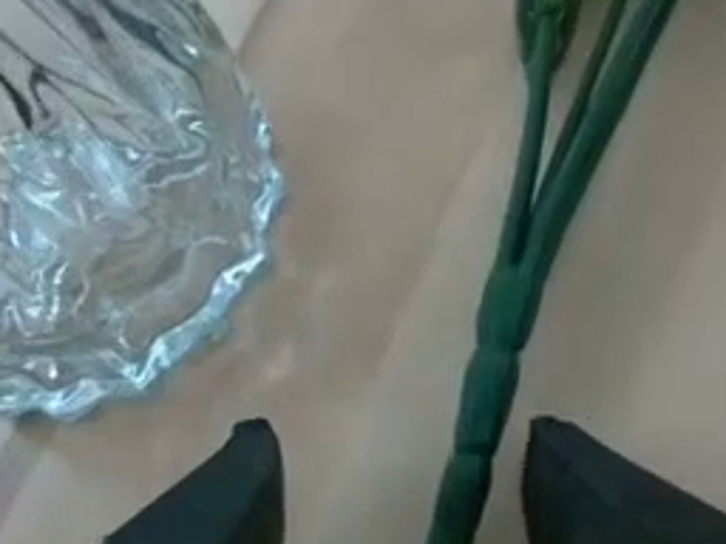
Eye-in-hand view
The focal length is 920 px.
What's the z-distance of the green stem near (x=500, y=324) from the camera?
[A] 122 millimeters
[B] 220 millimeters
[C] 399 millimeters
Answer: [A] 122 millimeters
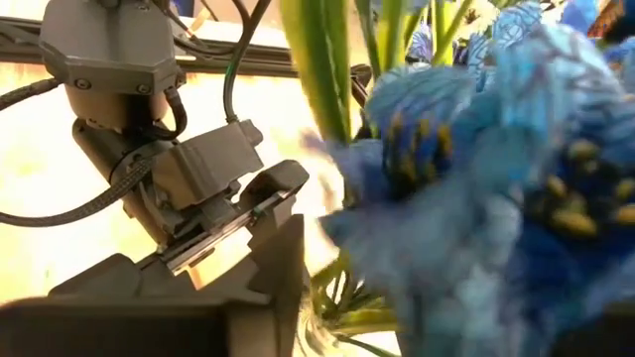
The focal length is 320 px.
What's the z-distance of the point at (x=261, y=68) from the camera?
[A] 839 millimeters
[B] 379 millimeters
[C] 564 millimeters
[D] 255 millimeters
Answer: [C] 564 millimeters
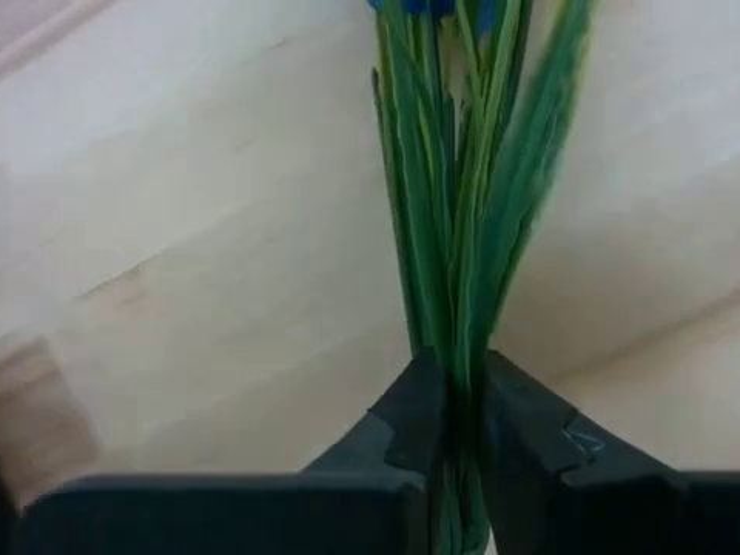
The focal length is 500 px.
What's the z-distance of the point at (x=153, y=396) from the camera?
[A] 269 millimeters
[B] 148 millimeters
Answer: [B] 148 millimeters
